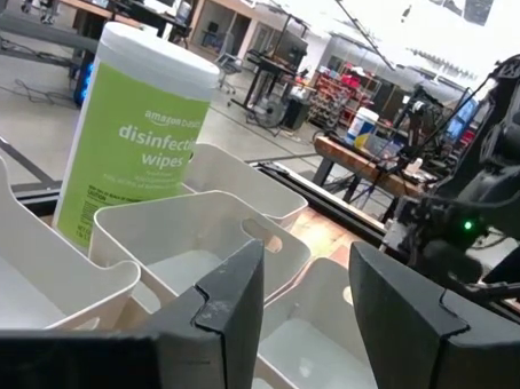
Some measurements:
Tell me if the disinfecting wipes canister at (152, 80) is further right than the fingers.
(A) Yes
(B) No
B
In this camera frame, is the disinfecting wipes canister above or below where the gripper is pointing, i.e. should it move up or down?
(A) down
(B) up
B
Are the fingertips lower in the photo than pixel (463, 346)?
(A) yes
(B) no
B
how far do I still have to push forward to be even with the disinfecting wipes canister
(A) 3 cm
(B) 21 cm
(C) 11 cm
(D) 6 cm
B
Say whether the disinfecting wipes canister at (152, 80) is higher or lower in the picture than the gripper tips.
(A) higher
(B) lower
A
